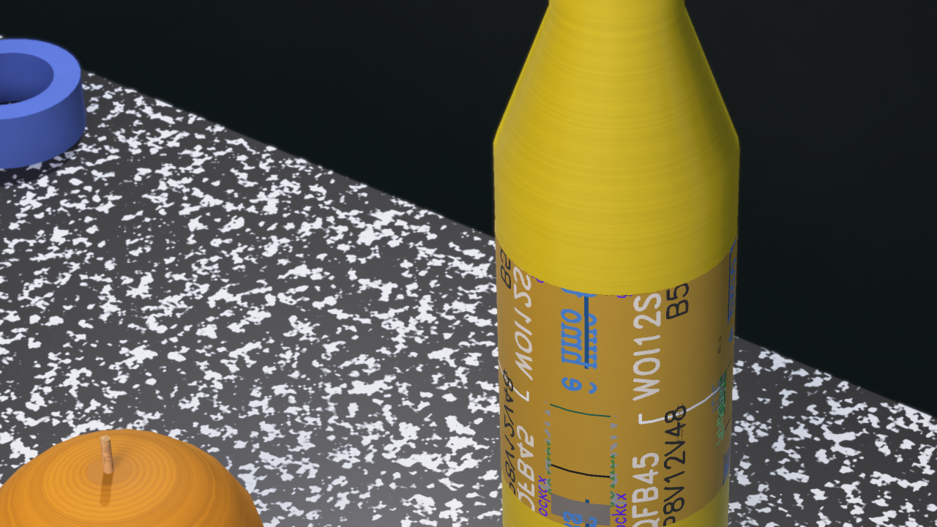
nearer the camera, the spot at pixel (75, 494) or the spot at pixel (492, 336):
the spot at pixel (75, 494)
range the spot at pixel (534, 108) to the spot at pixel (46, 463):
15.4 cm
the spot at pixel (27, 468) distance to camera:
76.4 cm
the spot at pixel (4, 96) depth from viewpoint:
102.2 cm
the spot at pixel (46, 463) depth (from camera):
76.1 cm
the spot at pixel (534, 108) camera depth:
72.3 cm
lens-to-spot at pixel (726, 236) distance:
74.2 cm
